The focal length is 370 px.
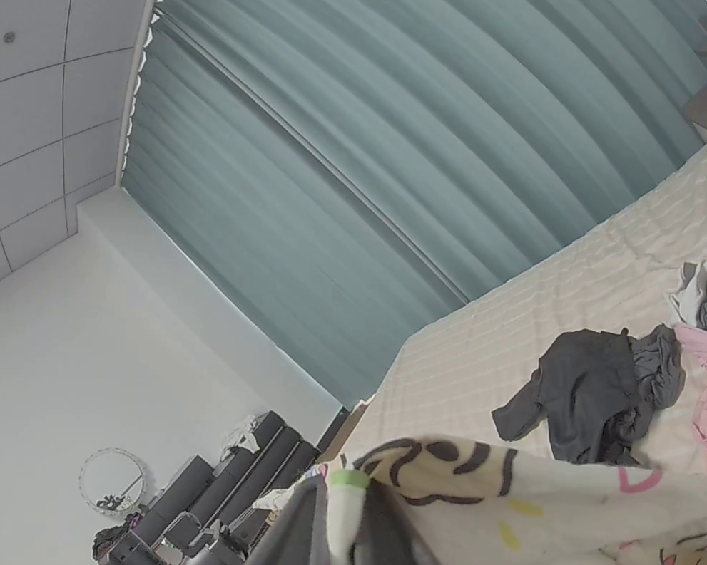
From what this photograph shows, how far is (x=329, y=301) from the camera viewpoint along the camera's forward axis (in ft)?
8.066

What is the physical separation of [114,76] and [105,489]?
2.916 m

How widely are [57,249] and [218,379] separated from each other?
189.0 centimetres

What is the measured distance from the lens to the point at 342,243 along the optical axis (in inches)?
83.81

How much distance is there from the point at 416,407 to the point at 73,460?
254.6 centimetres

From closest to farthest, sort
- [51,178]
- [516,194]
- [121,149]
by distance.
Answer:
[516,194] < [51,178] < [121,149]

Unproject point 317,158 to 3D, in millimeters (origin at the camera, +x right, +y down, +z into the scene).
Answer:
(-184, -655, 1892)

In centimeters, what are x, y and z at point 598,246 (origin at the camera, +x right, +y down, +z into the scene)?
(80.3, -11.8, 108.8)

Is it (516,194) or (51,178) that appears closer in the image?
(516,194)

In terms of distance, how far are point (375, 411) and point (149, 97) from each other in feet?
8.189

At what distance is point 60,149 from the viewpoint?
203.6cm

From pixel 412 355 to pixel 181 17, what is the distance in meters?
2.296

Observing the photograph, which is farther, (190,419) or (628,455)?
(190,419)

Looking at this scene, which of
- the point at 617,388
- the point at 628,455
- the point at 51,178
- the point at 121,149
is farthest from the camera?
the point at 121,149

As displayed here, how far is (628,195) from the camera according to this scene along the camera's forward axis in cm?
130.9

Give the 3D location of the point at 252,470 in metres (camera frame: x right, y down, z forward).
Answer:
(-0.734, 1.389, 2.480)

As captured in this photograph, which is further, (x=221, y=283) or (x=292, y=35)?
(x=221, y=283)

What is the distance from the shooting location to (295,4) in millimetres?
1471

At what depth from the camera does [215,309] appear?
292.1 cm

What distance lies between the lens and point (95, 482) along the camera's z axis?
2107 mm

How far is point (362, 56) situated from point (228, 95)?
0.874 meters

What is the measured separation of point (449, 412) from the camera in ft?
3.586

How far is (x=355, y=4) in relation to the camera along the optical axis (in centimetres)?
137.2
